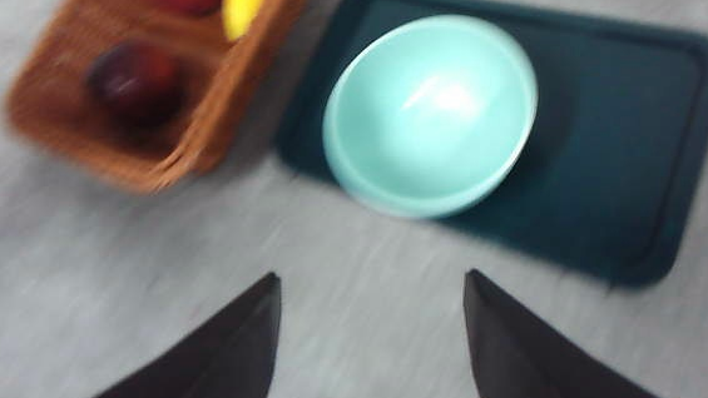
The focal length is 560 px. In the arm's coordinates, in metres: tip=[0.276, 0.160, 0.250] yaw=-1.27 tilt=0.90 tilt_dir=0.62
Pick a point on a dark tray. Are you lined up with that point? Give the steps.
Dark tray: at (635, 107)
Where the gripper would land if it went straight down: (516, 383)
Gap right in the picture: about 0.088 m
Gap up in the picture: about 0.155 m
Picture right, in the arm's axes = (cos(yaw), sin(yaw)) = (cos(-1.27), sin(-1.27)) = (0.296, -0.955)
Picture up, in the arm's axes = (-sin(yaw), cos(yaw)) = (0.955, 0.296)
Move = gap right * picture right + gap up * picture up = 0.088 * (0.296, -0.955) + 0.155 * (0.955, 0.296) = (0.174, -0.038) m
Target = tip + move = (0.276, 0.160) + (0.174, -0.038) = (0.450, 0.122) m
Length of the move = sqrt(0.174^2 + (-0.038)^2) = 0.178 m
Lined up (within 0.02 m)? 0.178 >= 0.02, so no
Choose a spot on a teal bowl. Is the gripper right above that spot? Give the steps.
Teal bowl: at (434, 113)
Where the gripper would land if it went straight down: (516, 383)
Gap right in the picture: about -0.035 m
Gap up in the picture: about 0.169 m
Picture right, in the arm's axes = (cos(yaw), sin(yaw)) = (cos(-1.27), sin(-1.27)) = (0.296, -0.955)
Picture up, in the arm's axes = (-sin(yaw), cos(yaw)) = (0.955, 0.296)
Move = gap right * picture right + gap up * picture up = -0.035 * (0.296, -0.955) + 0.169 * (0.955, 0.296) = (0.151, 0.083) m
Target = tip + move = (0.276, 0.160) + (0.151, 0.083) = (0.427, 0.243) m
Length of the move = sqrt(0.151^2 + 0.083^2) = 0.172 m
Lined up (within 0.02 m)? 0.172 >= 0.02, so no
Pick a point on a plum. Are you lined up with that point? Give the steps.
Plum: at (138, 81)
Where the gripper would land if it went straight down: (516, 383)
Gap right in the picture: about -0.237 m
Gap up in the picture: about 0.201 m
Picture right, in the arm's axes = (cos(yaw), sin(yaw)) = (cos(-1.27), sin(-1.27)) = (0.296, -0.955)
Picture up, in the arm's axes = (-sin(yaw), cos(yaw)) = (0.955, 0.296)
Move = gap right * picture right + gap up * picture up = -0.237 * (0.296, -0.955) + 0.201 * (0.955, 0.296) = (0.122, 0.286) m
Target = tip + move = (0.276, 0.160) + (0.122, 0.286) = (0.398, 0.446) m
Length of the move = sqrt(0.122^2 + 0.286^2) = 0.311 m
Lined up (within 0.02 m)? 0.311 >= 0.02, so no
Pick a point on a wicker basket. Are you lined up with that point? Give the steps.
Wicker basket: at (53, 119)
Where the gripper would land if it went straight down: (516, 383)
Gap right in the picture: about -0.331 m
Gap up in the picture: about 0.196 m
Picture right, in the arm's axes = (cos(yaw), sin(yaw)) = (cos(-1.27), sin(-1.27)) = (0.296, -0.955)
Picture up, in the arm's axes = (-sin(yaw), cos(yaw)) = (0.955, 0.296)
Move = gap right * picture right + gap up * picture up = -0.331 * (0.296, -0.955) + 0.196 * (0.955, 0.296) = (0.089, 0.374) m
Target = tip + move = (0.276, 0.160) + (0.089, 0.374) = (0.365, 0.534) m
Length of the move = sqrt(0.089^2 + 0.374^2) = 0.384 m
Lined up (within 0.02 m)? 0.384 >= 0.02, so no
